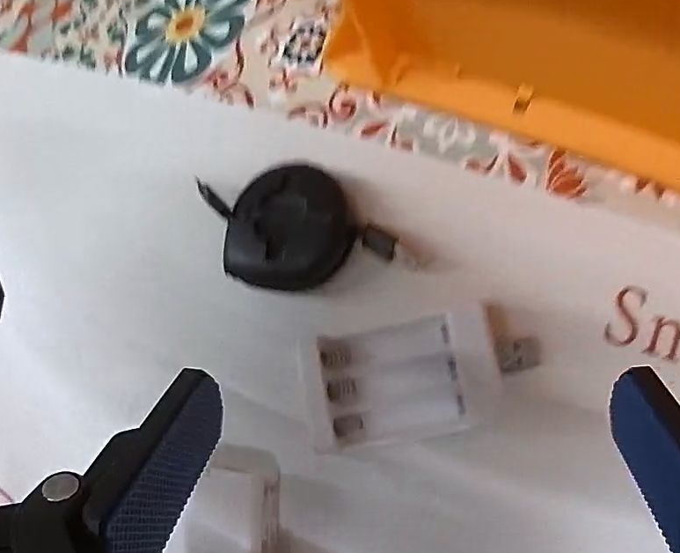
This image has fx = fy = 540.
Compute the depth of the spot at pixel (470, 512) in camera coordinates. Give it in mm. 192 millimeters.
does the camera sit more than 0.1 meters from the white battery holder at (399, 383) Yes
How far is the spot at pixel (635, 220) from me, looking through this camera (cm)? Around 19.8 centimeters.
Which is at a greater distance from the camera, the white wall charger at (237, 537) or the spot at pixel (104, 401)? The spot at pixel (104, 401) lies farther out.
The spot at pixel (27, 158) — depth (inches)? It's 12.6 inches away.
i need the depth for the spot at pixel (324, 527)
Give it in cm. It's roughly 20.8 centimeters from the lens.
